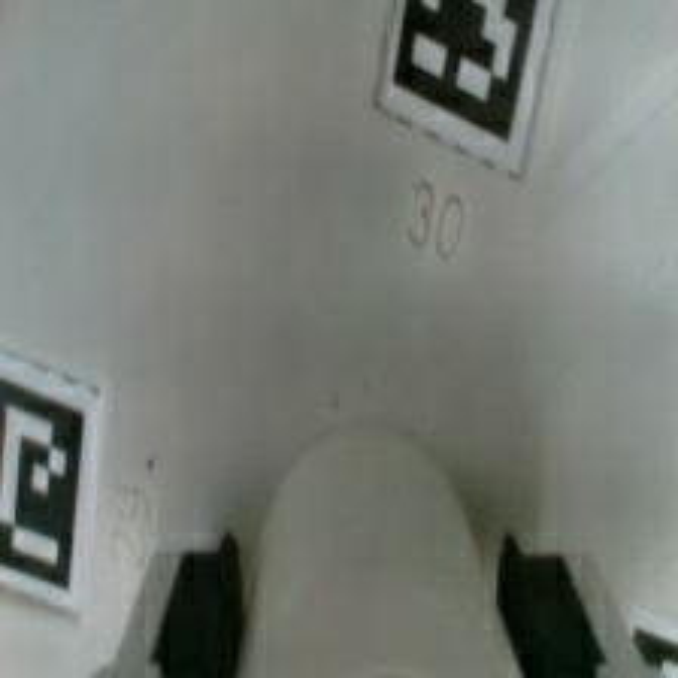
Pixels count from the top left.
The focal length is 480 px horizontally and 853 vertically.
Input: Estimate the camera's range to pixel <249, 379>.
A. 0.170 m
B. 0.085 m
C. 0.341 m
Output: B. 0.085 m
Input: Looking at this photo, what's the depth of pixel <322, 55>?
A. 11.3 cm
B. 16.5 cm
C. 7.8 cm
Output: C. 7.8 cm
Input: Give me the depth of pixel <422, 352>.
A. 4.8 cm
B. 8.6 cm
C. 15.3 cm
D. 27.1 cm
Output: B. 8.6 cm
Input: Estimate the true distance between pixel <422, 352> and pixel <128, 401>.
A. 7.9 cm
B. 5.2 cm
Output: B. 5.2 cm
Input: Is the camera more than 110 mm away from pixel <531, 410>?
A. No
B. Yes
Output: A. No
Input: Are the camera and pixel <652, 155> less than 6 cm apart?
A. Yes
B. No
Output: B. No
